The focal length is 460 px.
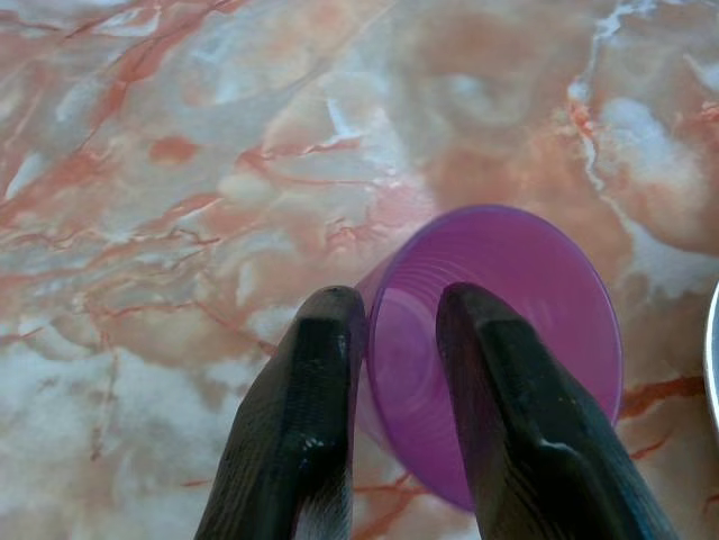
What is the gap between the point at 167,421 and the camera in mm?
185

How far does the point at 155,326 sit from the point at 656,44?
0.31 meters

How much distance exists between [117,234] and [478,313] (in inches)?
7.99

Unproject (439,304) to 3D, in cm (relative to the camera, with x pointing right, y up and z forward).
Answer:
(1.7, -0.7, 10.4)

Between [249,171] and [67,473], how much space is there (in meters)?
0.15

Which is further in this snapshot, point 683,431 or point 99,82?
point 99,82

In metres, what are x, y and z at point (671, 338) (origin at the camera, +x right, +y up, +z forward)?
(0.128, -0.028, 0.191)

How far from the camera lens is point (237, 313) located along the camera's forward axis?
0.664ft

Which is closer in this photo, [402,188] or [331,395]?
[331,395]

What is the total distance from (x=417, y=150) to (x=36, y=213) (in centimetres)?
19.8

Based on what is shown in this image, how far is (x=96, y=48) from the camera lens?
0.28m

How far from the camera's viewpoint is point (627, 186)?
0.22 metres

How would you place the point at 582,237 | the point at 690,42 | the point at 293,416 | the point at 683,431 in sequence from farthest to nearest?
the point at 690,42 > the point at 582,237 > the point at 683,431 > the point at 293,416

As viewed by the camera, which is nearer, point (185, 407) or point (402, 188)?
point (185, 407)

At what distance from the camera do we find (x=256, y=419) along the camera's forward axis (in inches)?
2.44

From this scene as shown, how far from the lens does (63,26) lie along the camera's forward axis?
29.3cm

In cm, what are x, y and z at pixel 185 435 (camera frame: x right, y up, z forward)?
(-7.2, -6.5, 18.2)

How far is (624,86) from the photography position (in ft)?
0.81

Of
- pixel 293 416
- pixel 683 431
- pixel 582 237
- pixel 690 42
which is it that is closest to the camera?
pixel 293 416

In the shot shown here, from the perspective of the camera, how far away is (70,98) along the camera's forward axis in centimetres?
26.5

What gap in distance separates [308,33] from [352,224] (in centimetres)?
13.7

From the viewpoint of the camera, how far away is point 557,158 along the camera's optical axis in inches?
9.04

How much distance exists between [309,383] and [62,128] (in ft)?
0.89
